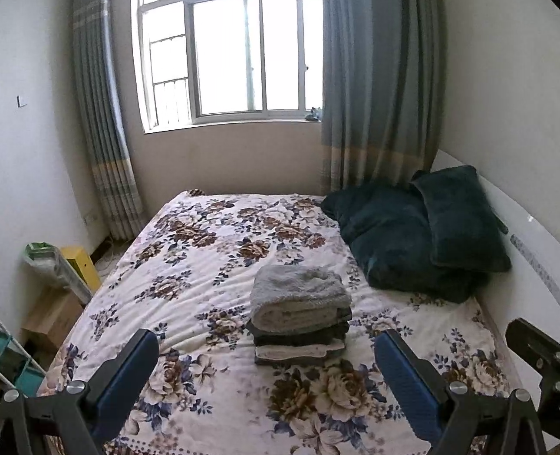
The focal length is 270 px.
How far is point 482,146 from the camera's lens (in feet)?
3.460

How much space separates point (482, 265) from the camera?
0.834 meters

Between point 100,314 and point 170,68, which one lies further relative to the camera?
point 170,68

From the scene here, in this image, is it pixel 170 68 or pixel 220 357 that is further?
pixel 170 68

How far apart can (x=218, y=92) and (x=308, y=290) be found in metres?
1.647

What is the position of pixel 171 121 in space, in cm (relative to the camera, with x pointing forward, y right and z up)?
(189.6, -84.8, 86.5)

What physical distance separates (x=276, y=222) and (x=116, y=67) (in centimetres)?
172.4

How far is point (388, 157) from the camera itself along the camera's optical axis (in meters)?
1.669

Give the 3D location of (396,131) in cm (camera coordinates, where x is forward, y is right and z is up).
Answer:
(156.7, 76.5, 64.6)

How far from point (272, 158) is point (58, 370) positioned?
68.57 inches

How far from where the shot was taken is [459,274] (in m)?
0.917

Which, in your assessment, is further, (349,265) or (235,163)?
(235,163)

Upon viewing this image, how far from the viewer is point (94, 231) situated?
6.287ft

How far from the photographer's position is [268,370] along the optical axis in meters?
0.699

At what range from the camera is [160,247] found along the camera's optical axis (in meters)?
1.264

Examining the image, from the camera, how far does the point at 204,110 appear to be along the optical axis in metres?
1.818

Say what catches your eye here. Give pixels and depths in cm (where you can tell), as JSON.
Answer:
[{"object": "white headboard", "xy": [545, 271]}, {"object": "window", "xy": [228, 45]}, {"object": "bed", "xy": [194, 279], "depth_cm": 105.6}, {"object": "yellow box", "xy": [83, 264], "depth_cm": 145.7}]

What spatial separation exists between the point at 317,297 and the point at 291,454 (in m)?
0.431
